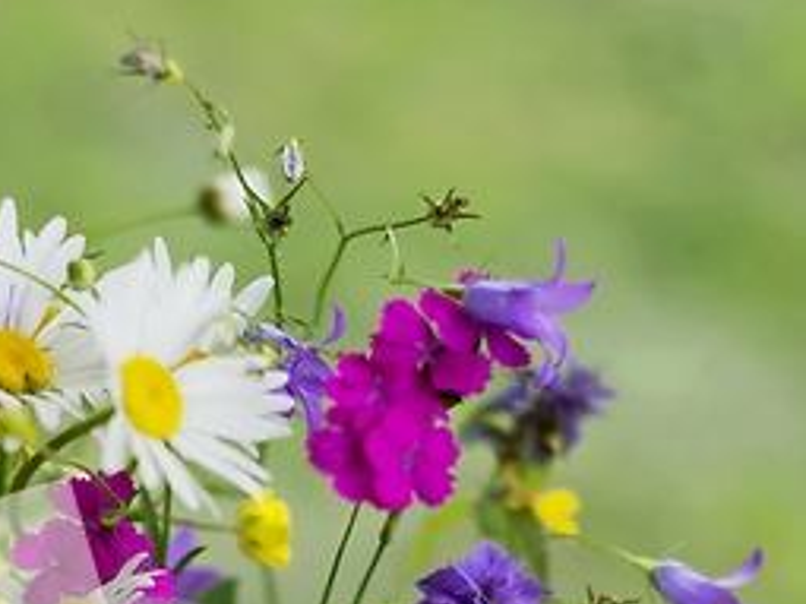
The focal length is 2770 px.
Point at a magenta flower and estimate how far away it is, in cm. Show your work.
Pixel: (384, 437)
Endpoints: (333, 374), (434, 504)
Size in the image = sqrt((434 - 333)**2 + (504 - 374)**2) = 165 px
Real size ~ 3.4 cm
Depth = focal length * real size / size in the image = 2770 * 3.4 / 165 = 57.1 cm
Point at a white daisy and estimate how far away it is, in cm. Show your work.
Pixel: (184, 377)
Endpoints: (143, 251), (213, 507)
Size in the image = sqrt((213 - 143)**2 + (507 - 251)**2) = 265 px
Real size ~ 5.0 cm
Depth = focal length * real size / size in the image = 2770 * 5.0 / 265 = 52.3 cm
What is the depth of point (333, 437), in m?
0.573
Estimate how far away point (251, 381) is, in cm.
52.8
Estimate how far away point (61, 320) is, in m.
0.550
